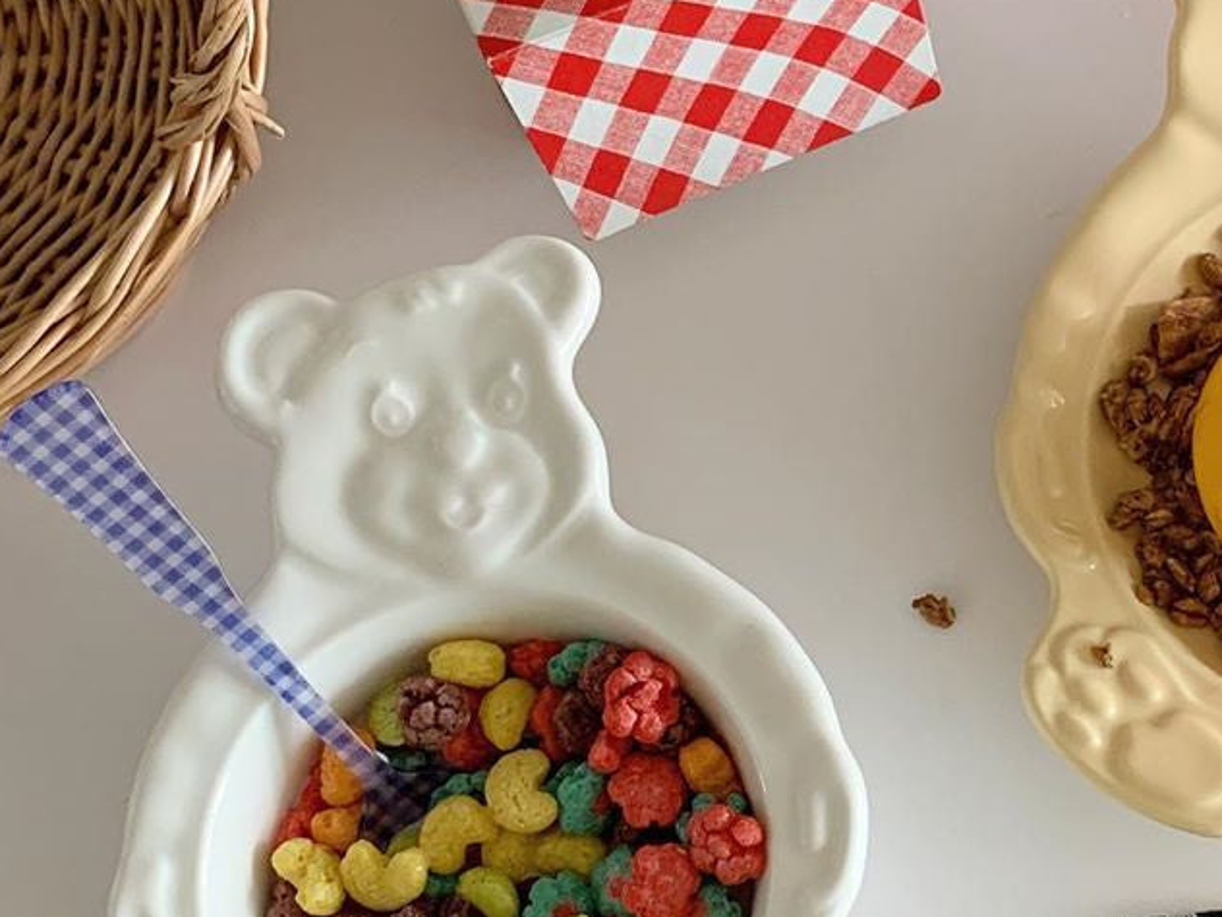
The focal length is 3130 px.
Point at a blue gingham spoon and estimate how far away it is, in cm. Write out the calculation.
Position in the image: (176, 563)
Opposite edges: (28, 401), (410, 819)
Size in pixels = sqrt((410 - 28)**2 + (819 - 401)**2) = 566 px
True size ~ 11.4 cm
Depth = focal length * true size / size in pixels = 3130 * 11.4 / 566 = 63.0 cm
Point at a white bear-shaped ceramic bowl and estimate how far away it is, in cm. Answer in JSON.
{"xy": [364, 591], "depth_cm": 63.9}
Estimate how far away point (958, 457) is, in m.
0.697
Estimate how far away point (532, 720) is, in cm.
65.6
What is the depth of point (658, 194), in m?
0.685
